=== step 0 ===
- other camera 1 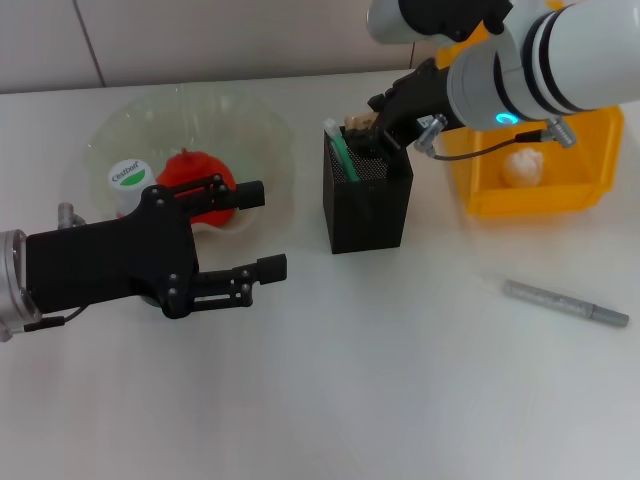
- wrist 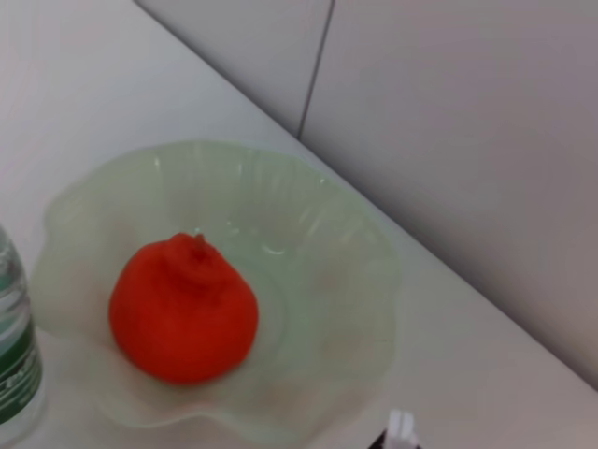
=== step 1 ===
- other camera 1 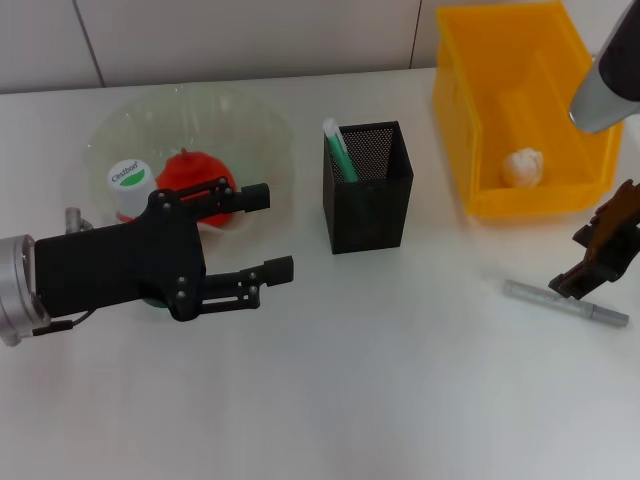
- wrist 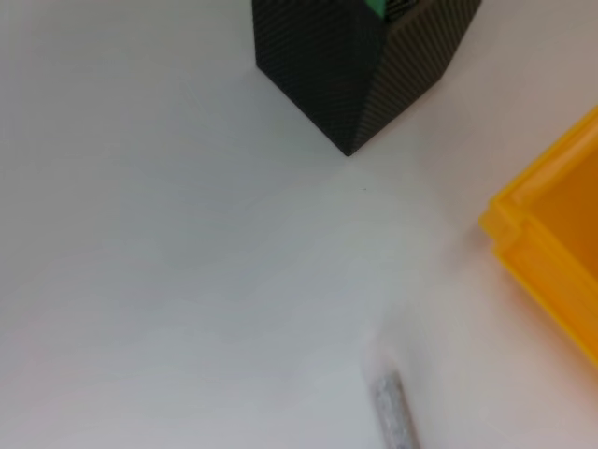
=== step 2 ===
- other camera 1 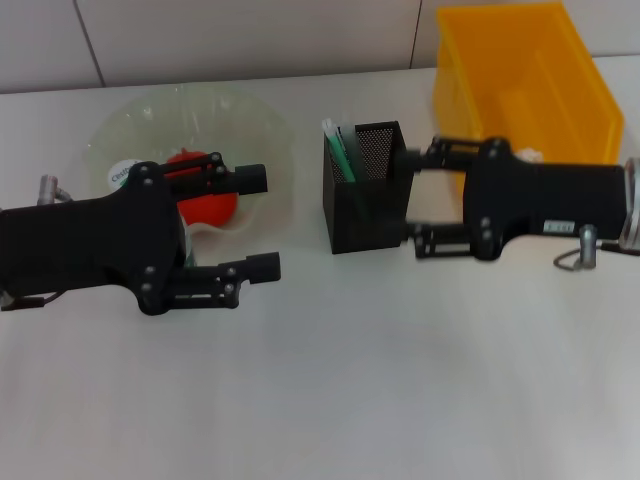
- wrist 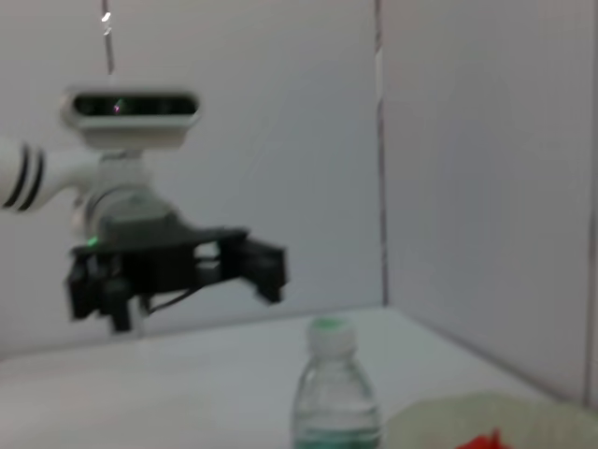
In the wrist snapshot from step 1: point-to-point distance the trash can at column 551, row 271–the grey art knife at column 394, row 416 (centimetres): 9.0
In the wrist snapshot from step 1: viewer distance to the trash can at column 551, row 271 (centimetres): 22.2
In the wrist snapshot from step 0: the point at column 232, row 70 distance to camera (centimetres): 56.7
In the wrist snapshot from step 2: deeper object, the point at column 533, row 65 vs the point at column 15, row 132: point at column 15, row 132
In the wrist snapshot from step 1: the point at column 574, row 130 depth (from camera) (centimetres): 21.0
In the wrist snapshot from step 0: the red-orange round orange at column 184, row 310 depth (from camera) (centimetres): 30.6
